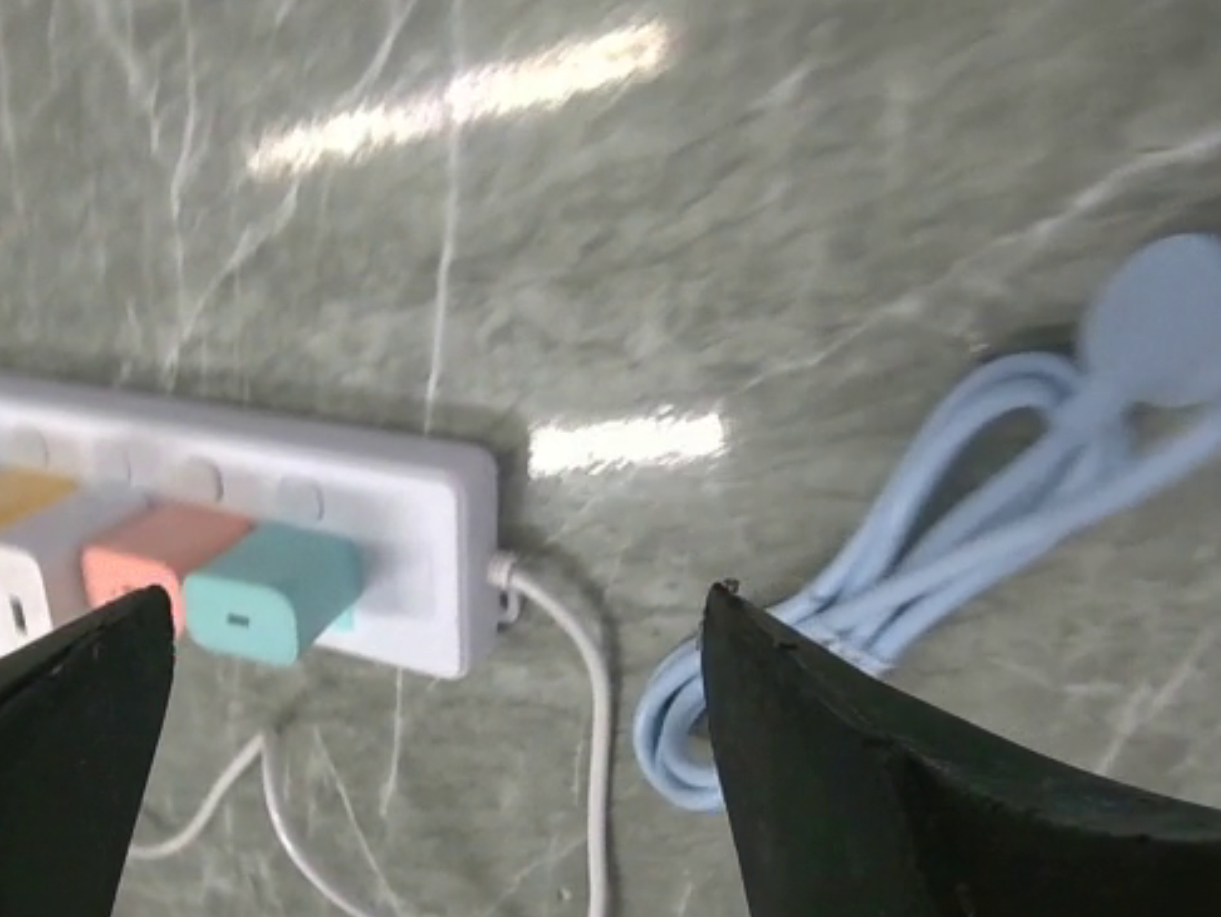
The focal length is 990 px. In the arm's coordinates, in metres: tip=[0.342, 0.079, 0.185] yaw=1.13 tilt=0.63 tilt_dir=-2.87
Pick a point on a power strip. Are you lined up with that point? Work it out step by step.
Power strip: pixel (410, 508)
Going straight down, the gripper lands at: (704, 343)
Error right in the image ≈ -0.082 m
Error up in the image ≈ -0.055 m
Image right, in the arm's axes = (cos(yaw), sin(yaw)) = (cos(1.13), sin(1.13)) = (0.427, 0.904)
Image up, in the arm's axes = (-sin(yaw), cos(yaw)) = (-0.904, 0.427)
Move = error right × image right + error up × image up = -0.082 × (0.427, 0.904) + (-0.055) × (-0.904, 0.427) = (0.015, -0.098) m
Goal = tip + move = (0.342, 0.079) + (0.015, -0.098) = (0.357, -0.019) m
Distance to move = √(0.015² + (-0.098)²) = 0.099 m
Lined up (within 0.02 m)? 0.099 ≥ 0.02, so no
